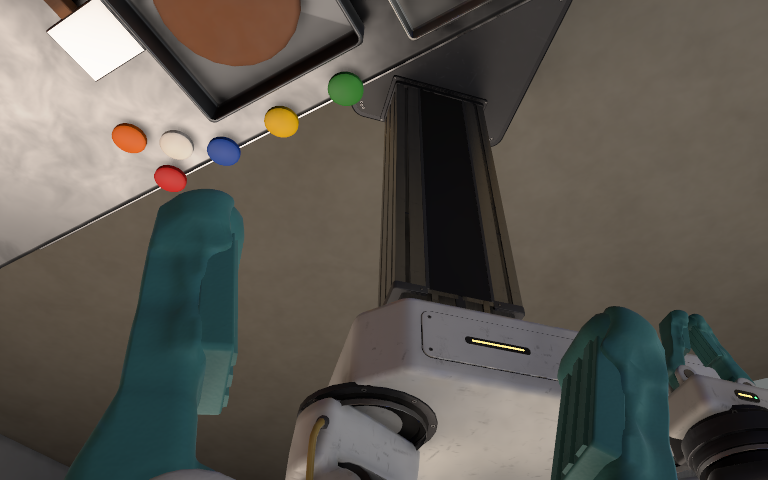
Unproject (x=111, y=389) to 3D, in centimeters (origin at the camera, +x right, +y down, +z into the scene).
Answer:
(-135.8, 74.5, 280.9)

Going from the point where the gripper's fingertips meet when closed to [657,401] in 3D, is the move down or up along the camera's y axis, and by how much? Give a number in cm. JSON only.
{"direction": "down", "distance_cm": 1.9}

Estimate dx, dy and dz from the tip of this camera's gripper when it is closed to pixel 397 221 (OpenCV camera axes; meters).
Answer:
(0.018, -0.043, 0.855)

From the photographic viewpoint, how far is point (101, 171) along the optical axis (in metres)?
0.792

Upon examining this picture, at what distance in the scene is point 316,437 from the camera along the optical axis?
0.446m

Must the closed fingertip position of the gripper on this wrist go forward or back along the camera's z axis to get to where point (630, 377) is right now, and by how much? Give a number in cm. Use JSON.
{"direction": "back", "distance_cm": 1.8}

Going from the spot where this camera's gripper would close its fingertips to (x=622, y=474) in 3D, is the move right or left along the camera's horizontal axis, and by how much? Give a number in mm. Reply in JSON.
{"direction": "right", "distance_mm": 31}

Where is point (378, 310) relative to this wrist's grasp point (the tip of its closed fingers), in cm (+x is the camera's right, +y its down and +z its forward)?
(-1.1, 5.5, 39.7)

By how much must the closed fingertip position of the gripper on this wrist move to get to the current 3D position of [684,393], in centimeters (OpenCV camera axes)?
(20.5, 9.7, 27.2)

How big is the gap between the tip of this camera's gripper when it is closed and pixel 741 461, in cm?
34.4

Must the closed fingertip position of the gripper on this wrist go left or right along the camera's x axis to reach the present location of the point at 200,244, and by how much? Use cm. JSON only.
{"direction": "left", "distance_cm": 3.8}

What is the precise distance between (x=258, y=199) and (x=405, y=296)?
1184 mm

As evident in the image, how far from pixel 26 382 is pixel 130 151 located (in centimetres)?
260.9

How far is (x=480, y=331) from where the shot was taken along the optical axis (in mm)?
505

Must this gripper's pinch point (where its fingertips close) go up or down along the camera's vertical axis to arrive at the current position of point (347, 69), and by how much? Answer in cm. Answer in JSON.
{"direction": "up", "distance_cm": 21.5}

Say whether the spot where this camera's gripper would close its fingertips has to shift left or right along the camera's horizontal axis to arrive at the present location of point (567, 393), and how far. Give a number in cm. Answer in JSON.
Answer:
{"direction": "right", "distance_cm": 3.1}

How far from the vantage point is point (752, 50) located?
152.7cm

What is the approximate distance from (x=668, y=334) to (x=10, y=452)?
3759mm

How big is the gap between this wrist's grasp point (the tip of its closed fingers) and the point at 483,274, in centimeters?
83.7

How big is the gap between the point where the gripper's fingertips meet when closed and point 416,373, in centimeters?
35.4
